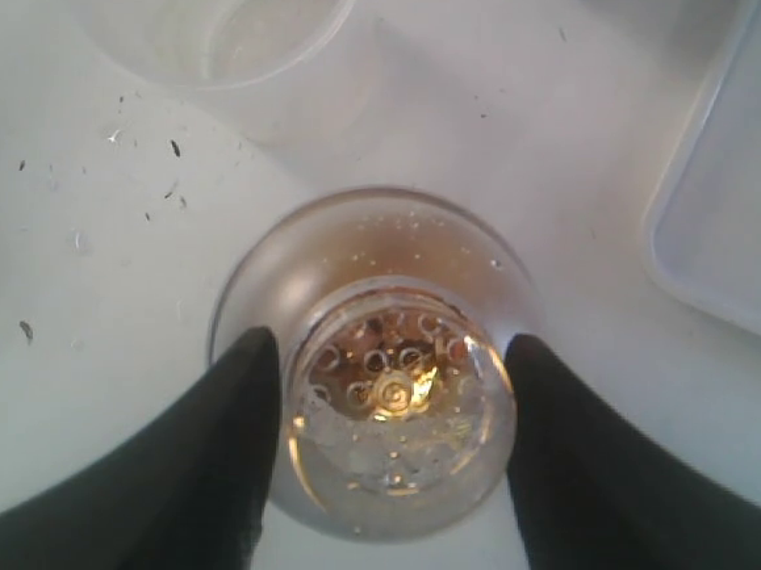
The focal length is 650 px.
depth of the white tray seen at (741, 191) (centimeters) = 31.2
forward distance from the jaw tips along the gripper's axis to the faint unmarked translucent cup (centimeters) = 24.4
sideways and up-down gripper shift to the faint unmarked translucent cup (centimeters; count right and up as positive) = -8.1, +5.6
